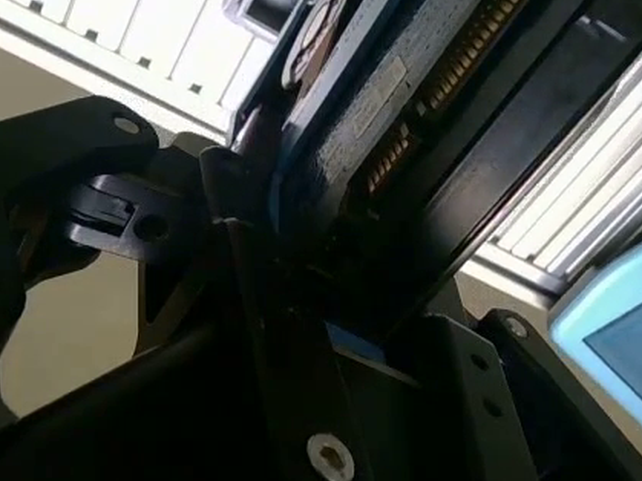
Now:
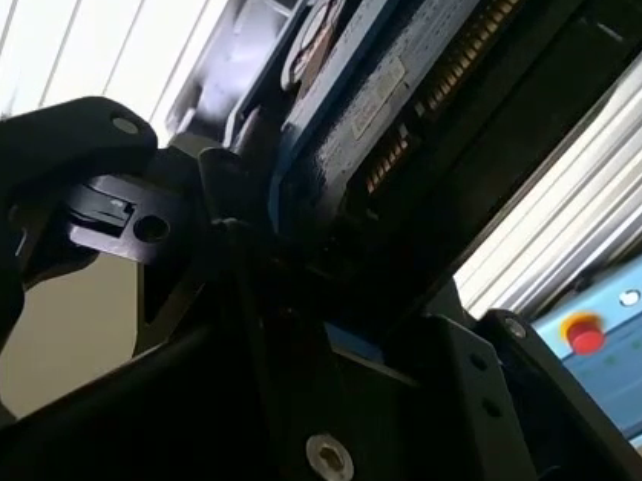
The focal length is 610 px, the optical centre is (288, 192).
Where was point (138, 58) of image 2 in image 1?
out of view
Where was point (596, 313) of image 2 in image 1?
out of view
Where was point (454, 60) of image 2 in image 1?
on the gripper
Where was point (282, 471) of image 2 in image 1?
on the gripper
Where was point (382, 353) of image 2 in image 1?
on the gripper
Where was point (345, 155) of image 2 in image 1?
moved
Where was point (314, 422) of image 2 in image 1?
on the gripper
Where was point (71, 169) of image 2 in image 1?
on the gripper
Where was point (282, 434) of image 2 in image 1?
on the gripper
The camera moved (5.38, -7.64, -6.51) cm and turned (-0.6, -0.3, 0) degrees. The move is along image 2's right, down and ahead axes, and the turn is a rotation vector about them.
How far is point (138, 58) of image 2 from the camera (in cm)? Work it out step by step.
In image 1: out of view, so can't triangulate
Depth by eye ≈ 44.4 cm
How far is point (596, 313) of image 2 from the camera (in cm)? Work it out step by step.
In image 1: out of view, so can't triangulate
Depth by eye ≈ 52.2 cm
